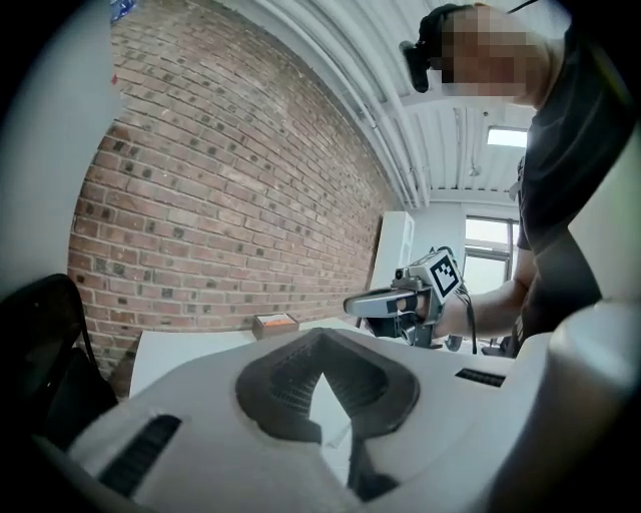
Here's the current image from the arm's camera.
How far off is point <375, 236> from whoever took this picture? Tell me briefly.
1.73m, roughly.
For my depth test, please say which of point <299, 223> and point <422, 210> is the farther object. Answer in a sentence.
I think point <422, 210>.
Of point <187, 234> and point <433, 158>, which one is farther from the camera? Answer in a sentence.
Point <433, 158> is further away.
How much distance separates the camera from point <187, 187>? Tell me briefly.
0.45m.
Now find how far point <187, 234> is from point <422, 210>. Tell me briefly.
Approximately 3.30m.
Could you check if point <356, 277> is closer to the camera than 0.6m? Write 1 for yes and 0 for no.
0
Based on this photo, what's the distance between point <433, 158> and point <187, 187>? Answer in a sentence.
They're about 2.76m apart.
